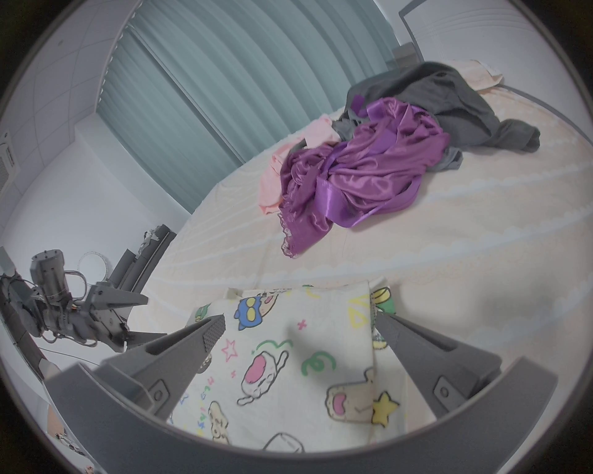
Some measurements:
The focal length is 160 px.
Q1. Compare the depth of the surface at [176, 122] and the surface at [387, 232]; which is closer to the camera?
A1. the surface at [387, 232]

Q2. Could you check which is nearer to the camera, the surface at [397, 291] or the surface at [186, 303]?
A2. the surface at [397, 291]

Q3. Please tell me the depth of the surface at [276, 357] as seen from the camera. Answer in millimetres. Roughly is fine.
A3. approx. 102mm

